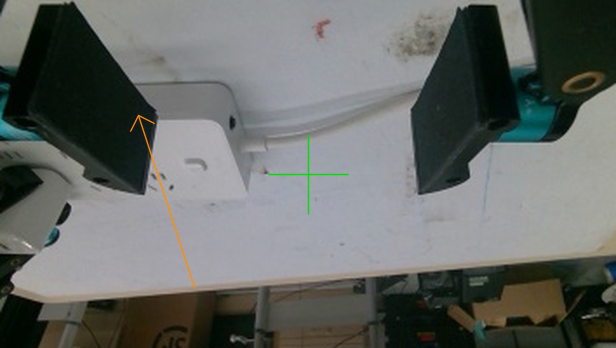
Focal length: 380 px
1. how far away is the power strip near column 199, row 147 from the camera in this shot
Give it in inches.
roughly 9.0 in
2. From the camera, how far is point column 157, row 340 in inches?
roughly 97.5 in
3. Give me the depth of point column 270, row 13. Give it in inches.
roughly 7.4 in
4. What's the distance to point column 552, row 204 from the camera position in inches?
roughly 13.2 in
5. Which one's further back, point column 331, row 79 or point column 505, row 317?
point column 505, row 317
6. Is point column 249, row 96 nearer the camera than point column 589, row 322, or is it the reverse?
point column 249, row 96
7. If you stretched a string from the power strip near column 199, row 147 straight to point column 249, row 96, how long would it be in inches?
roughly 1.7 in
